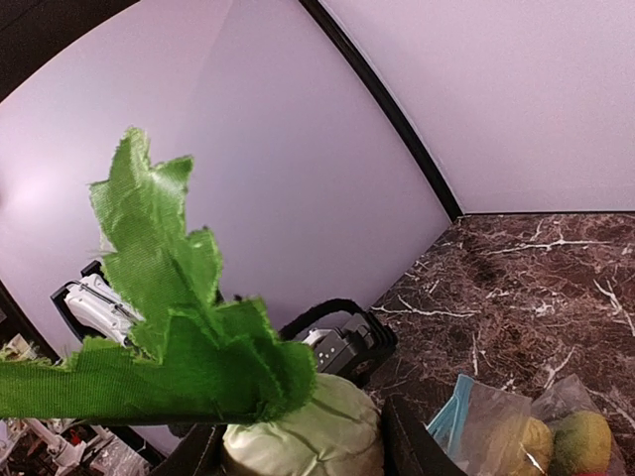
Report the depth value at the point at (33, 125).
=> approximately 555 mm
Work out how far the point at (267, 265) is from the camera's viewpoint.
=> approximately 740 mm
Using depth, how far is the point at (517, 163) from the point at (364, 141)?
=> approximately 374 mm
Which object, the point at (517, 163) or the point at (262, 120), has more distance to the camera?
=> the point at (262, 120)
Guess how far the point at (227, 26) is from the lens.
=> approximately 696 mm
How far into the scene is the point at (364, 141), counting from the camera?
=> approximately 819 mm
